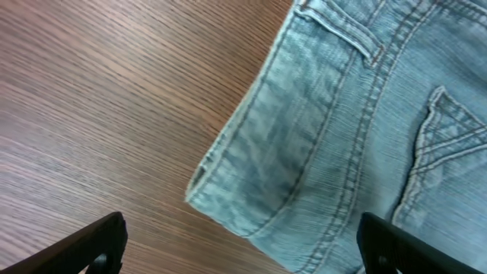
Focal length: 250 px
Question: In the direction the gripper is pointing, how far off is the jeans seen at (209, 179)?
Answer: 0.018m

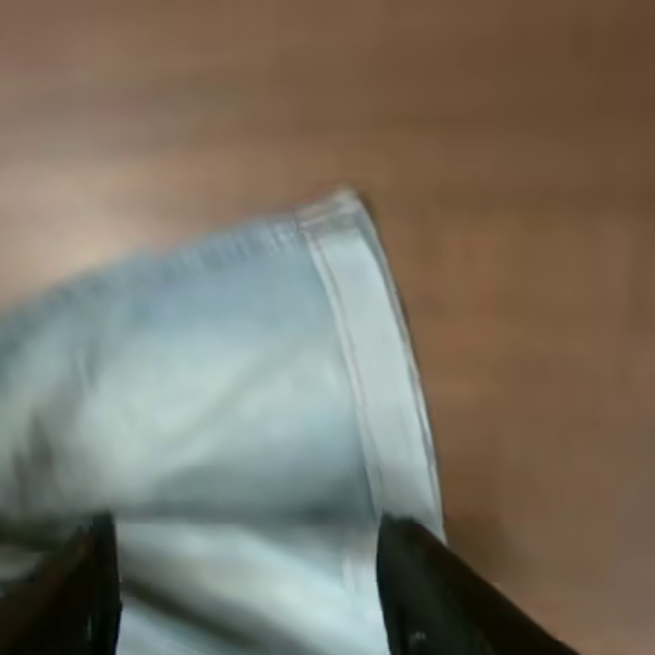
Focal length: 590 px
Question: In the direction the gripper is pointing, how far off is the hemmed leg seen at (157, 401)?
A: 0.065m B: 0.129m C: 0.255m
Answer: C

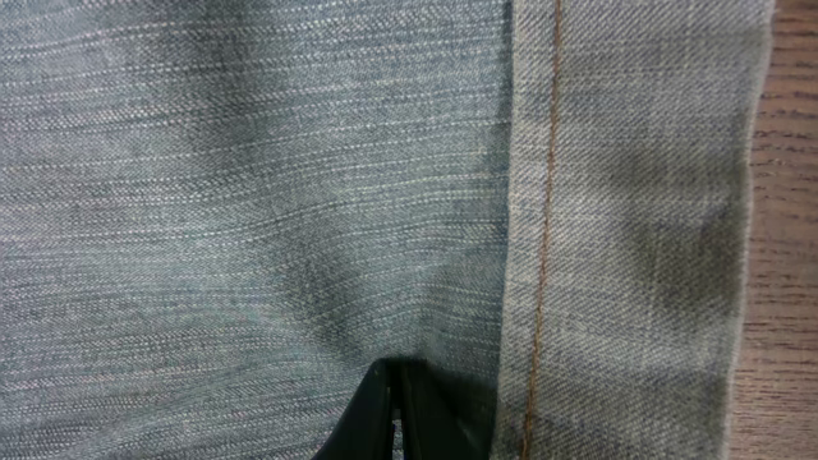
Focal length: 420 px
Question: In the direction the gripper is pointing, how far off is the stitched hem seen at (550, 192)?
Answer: 0.008m

